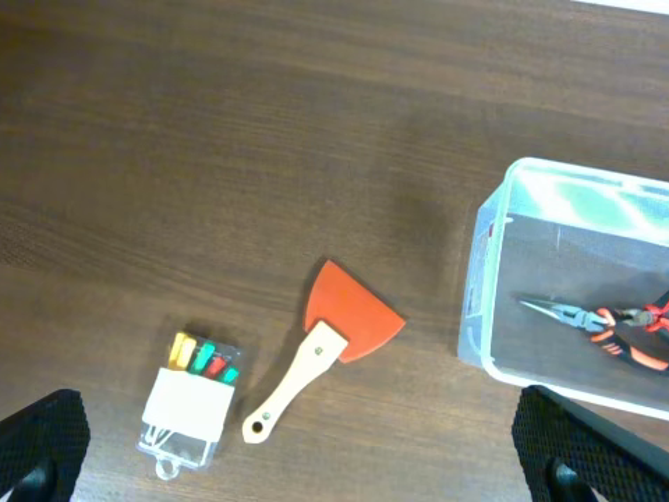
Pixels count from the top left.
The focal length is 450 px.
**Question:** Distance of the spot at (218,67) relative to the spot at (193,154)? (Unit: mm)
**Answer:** My estimate is 108 millimetres.

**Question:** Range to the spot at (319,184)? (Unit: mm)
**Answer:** Estimated at 478 millimetres.

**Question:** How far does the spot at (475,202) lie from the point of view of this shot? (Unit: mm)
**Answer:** I'd estimate 483 millimetres.

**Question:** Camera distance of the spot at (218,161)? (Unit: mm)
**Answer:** It's roughly 479 millimetres from the lens.

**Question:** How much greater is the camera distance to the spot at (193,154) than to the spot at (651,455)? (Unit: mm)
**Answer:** 412 millimetres, approximately.

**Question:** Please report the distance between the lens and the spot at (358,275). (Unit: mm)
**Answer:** I'd estimate 459 millimetres.

